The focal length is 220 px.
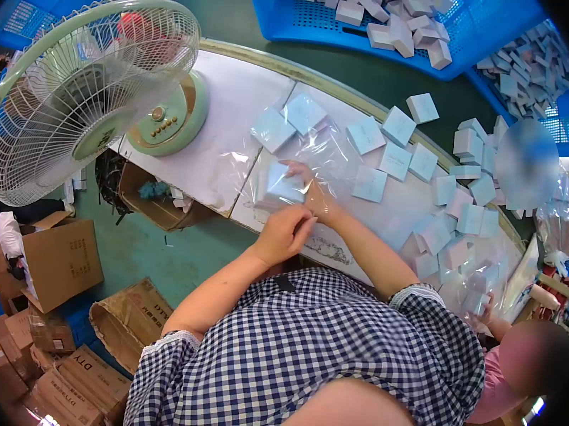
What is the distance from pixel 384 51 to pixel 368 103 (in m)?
0.18

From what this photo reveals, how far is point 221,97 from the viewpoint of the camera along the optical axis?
49.6 centimetres

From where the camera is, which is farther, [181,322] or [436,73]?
[436,73]

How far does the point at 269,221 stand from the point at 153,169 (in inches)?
16.21

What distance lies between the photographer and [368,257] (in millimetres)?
381

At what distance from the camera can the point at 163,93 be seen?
1.449ft

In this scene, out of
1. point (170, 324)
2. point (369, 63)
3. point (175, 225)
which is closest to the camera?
point (170, 324)

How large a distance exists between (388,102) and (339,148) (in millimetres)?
200

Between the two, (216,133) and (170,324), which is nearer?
(170,324)

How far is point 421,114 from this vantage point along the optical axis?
44.9 centimetres

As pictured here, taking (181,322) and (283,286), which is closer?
(181,322)

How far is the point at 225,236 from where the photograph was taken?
4.434 ft

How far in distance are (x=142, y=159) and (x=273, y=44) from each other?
504mm

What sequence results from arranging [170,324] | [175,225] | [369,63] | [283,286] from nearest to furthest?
[170,324] → [283,286] → [369,63] → [175,225]

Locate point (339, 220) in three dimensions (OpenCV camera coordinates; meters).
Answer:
(0.101, 0.015, 0.398)

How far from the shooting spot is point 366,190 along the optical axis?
1.616 feet

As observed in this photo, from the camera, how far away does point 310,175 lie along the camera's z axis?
0.42 m

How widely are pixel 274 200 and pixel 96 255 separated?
1888 millimetres

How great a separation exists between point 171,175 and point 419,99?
2.314 ft

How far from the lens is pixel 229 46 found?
1.570 feet

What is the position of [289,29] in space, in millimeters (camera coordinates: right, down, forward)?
(23, -490, 433)

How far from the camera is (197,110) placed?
0.47 metres

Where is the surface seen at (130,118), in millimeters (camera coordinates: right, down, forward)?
(-429, -266, 458)
